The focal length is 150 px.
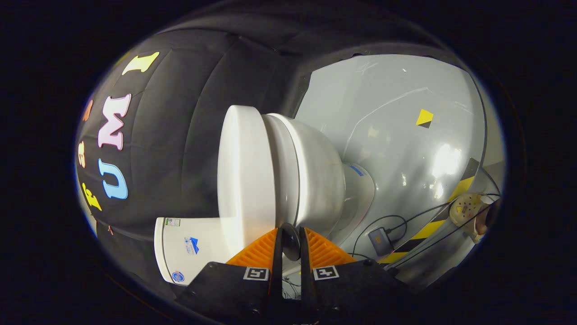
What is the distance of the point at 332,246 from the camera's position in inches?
4.01

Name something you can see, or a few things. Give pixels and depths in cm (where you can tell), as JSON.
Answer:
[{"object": "single toilet", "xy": [288, 180]}, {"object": "toilet lid", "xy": [244, 176]}, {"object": "grey floor", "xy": [400, 147], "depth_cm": 34.0}]

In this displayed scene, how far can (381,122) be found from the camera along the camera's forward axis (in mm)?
392

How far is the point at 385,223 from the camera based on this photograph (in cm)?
34.7

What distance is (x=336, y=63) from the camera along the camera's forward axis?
542 millimetres

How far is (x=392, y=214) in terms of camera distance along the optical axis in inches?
13.28

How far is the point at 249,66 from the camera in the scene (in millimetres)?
581

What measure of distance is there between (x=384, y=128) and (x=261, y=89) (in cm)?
65.7

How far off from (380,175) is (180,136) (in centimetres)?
88.9

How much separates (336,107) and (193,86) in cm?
69.3

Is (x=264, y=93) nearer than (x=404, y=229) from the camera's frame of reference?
No

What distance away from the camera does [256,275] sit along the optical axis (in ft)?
0.203

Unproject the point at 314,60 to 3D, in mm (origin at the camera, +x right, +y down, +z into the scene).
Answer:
(128, -722, 628)

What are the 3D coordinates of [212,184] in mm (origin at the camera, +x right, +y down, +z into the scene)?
(-496, 117, 820)

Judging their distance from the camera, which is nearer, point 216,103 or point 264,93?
point 216,103

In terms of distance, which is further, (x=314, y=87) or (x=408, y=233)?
(x=314, y=87)

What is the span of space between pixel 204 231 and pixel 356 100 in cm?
77.9

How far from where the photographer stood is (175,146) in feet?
1.923
